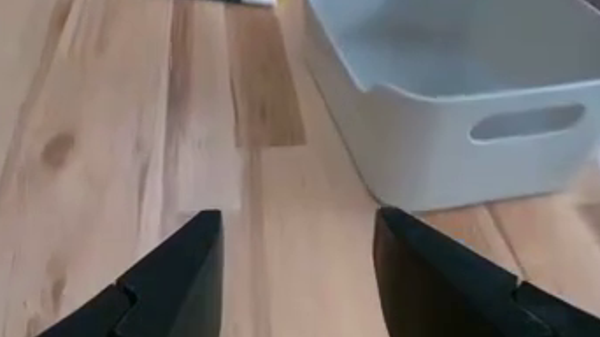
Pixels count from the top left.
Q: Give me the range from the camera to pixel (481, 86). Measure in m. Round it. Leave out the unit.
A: 0.39
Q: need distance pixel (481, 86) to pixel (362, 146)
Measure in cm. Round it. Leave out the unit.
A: 12
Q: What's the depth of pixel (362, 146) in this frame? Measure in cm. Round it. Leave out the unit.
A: 31
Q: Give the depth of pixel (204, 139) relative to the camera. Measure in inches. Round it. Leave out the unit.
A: 14
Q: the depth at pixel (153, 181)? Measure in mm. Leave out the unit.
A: 318
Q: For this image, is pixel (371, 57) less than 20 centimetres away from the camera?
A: Nope.
